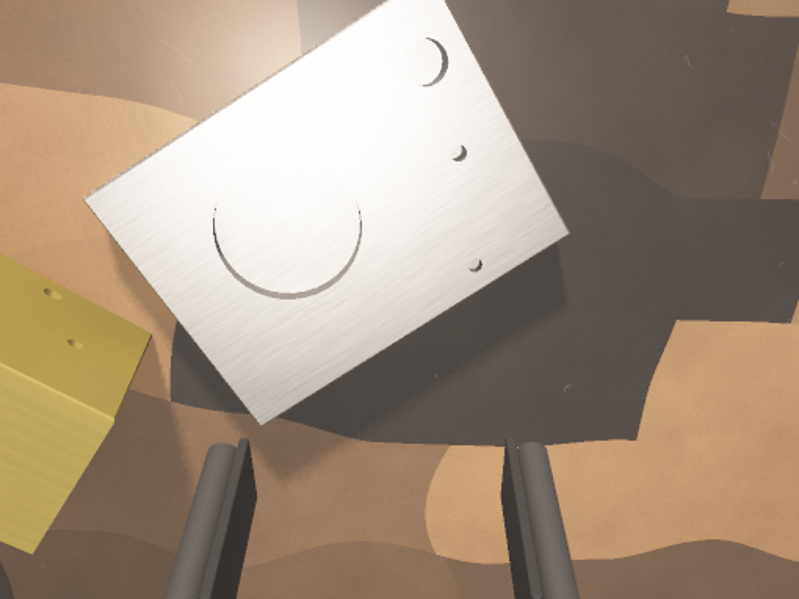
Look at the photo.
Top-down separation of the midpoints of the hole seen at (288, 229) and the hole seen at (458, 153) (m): 0.050 m
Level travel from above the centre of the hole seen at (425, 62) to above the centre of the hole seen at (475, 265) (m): 0.057 m
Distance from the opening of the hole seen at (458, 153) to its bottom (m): 0.007 m
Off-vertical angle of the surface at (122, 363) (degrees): 0°
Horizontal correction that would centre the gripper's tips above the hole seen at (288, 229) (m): 0.013 m
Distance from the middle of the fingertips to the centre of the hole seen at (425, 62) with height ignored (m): 0.056 m
